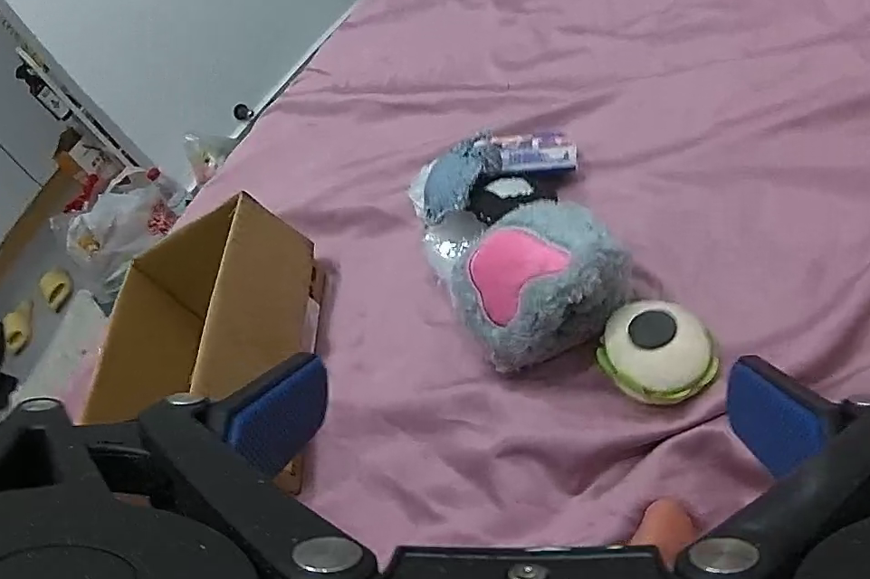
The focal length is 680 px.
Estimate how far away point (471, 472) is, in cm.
32.1
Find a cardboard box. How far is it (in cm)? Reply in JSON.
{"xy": [228, 293], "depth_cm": 38.1}
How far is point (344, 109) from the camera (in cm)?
63.2
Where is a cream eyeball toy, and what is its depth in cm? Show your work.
Pixel: (655, 350)
Edges: (621, 389), (694, 316)
Span in the image = √((694 − 621)² + (389 − 316)²) = 103 px
Physical span ≈ 4.8 cm
Distance from the camera = focal length × physical span / span in the image = 680 × 4.8 / 103 = 31.7 cm
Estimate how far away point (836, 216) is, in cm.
33.0
